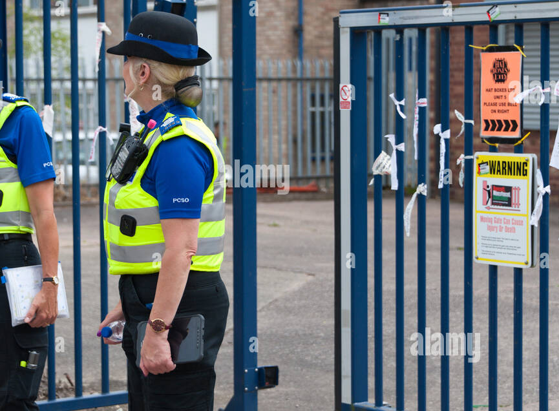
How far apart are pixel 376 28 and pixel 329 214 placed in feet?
36.4

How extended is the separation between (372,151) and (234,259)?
13231mm

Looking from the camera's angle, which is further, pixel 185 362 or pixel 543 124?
pixel 543 124

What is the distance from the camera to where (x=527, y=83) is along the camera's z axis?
4.28m

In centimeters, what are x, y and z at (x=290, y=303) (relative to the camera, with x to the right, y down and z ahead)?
(9, 83, 924)

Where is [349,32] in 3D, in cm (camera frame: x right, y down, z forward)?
(31, -77, 490)

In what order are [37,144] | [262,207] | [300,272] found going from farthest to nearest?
[262,207]
[300,272]
[37,144]

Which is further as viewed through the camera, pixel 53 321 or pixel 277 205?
pixel 277 205

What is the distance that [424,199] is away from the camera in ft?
15.1

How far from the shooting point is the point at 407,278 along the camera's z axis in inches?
395

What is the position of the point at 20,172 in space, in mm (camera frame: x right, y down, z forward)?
(-991, -127, 4174)

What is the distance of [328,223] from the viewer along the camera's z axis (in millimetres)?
14714

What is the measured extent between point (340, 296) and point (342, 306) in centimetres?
4

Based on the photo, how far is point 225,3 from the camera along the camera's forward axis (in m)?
22.2

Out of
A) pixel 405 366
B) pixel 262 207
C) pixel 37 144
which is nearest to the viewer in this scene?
pixel 37 144

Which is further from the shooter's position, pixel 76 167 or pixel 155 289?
pixel 76 167

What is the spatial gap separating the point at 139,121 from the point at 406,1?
63.0 ft

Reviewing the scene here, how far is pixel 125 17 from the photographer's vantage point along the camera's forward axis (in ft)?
18.8

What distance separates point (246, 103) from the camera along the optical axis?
18.7 ft

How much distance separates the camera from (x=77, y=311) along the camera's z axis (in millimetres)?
5489

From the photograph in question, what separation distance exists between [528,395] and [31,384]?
3235mm

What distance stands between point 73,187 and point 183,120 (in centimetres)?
213

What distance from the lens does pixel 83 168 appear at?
64.4 feet
